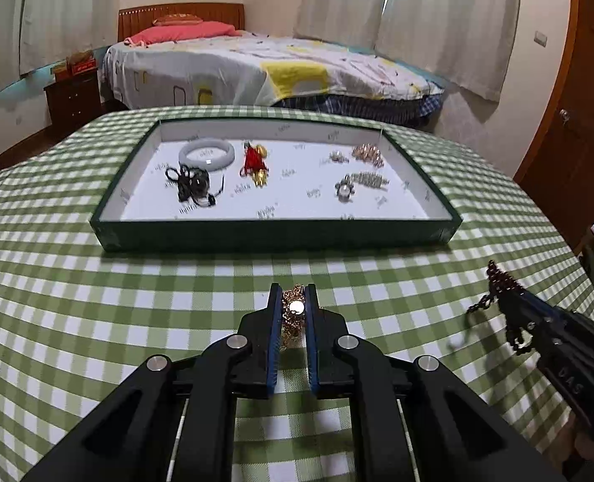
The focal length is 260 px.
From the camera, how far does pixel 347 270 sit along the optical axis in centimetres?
20.0

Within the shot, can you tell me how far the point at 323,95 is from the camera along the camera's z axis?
2.006ft

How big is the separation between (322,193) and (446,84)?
5.445 ft

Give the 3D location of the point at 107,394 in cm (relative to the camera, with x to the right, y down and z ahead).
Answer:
(-11.2, 9.4, 10.3)

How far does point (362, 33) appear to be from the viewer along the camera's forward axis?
1.334 metres

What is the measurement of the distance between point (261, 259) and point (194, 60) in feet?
2.381

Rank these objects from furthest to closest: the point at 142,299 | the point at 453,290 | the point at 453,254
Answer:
the point at 453,254 > the point at 453,290 > the point at 142,299

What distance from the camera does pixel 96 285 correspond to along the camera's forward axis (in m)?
0.151

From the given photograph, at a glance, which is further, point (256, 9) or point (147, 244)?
point (256, 9)

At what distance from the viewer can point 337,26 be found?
141.3cm

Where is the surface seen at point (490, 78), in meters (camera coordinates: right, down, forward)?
(1.153, -0.937, 0.972)

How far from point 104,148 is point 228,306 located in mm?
322

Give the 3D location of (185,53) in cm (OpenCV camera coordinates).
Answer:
(-35.9, -60.0, 61.1)

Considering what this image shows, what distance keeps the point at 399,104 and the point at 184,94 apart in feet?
2.966

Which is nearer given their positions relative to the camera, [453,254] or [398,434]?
[398,434]

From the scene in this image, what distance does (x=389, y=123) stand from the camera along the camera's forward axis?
41.85 inches

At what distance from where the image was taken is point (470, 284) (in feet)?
0.676

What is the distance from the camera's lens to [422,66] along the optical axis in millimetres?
1217

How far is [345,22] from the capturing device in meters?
1.352

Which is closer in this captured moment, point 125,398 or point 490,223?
point 125,398

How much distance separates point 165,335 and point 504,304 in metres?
0.233

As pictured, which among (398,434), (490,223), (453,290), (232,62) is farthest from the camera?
(232,62)

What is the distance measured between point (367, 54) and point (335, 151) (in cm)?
167.7
